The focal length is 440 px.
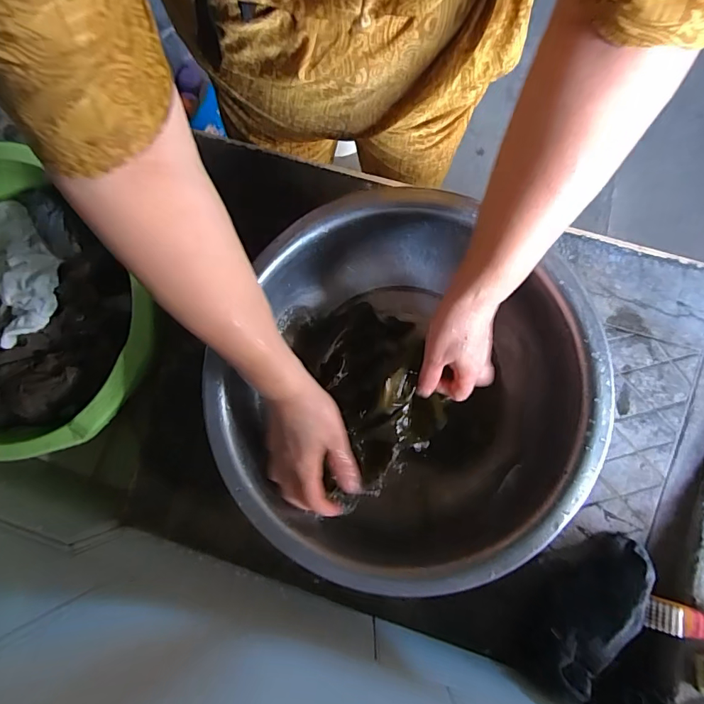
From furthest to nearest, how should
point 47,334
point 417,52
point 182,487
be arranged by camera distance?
point 47,334 > point 182,487 > point 417,52

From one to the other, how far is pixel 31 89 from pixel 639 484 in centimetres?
63.3

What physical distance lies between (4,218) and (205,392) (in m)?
0.467

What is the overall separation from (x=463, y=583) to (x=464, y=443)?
0.151 m

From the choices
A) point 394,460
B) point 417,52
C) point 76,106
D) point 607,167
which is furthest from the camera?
point 394,460

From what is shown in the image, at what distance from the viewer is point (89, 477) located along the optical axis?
2.311ft

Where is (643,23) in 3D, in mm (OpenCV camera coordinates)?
(159, -180, 242)

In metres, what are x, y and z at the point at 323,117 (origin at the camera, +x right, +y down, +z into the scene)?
(-0.028, -0.232, 0.436)

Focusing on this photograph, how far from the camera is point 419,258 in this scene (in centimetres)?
50.3

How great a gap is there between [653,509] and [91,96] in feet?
2.078

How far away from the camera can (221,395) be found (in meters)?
0.445

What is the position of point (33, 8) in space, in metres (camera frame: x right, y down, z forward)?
(-0.131, -0.142, 0.182)

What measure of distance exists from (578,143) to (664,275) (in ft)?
1.013

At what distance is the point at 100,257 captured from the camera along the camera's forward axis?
0.608m

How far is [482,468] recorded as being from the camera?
1.631 ft

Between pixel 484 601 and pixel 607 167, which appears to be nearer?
pixel 607 167

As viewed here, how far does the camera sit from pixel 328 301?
1.734 feet

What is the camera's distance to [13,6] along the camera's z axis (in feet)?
0.588

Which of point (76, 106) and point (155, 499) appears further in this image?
point (155, 499)

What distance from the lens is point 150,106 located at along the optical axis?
256 mm

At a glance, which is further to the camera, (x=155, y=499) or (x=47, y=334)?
(x=47, y=334)

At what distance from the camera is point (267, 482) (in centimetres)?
45.4

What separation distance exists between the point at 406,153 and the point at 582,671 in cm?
64.6
